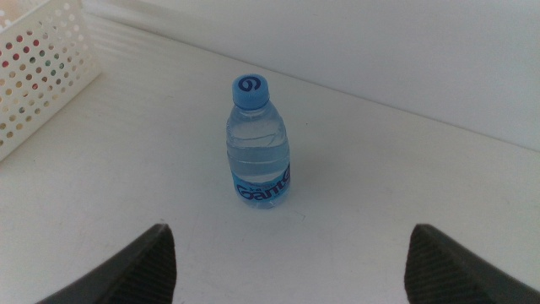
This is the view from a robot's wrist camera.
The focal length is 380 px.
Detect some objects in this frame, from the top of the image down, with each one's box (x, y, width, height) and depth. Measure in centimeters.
white perforated plastic basket: [0, 0, 100, 160]; 50.4 cm
blue plastic water bottle: [226, 74, 64, 135]; 36.2 cm

